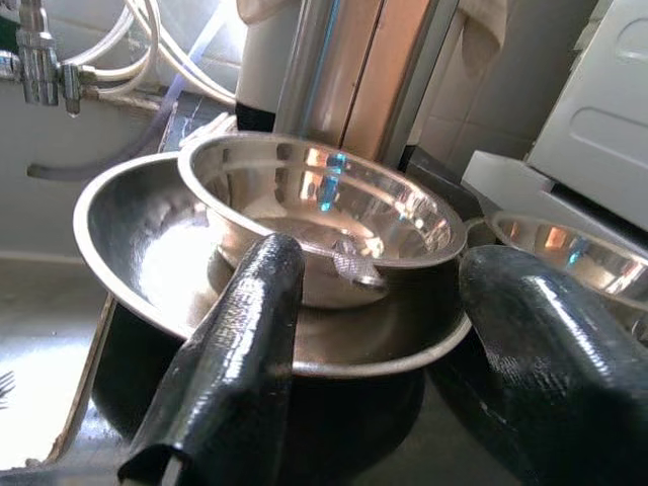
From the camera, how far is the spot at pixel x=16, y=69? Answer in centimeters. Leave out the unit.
31.9

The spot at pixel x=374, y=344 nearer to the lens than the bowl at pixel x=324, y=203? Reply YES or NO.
YES

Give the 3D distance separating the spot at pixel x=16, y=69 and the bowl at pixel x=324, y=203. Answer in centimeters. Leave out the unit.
27.1

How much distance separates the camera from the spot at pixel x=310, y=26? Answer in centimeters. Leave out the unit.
30.0

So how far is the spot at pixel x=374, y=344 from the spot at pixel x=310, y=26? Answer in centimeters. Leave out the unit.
23.8

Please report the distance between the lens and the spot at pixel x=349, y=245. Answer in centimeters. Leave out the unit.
24.0

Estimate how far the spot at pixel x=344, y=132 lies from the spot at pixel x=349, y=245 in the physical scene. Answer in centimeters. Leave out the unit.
11.9

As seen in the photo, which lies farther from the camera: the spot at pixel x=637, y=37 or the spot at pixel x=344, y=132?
spot at pixel x=637, y=37

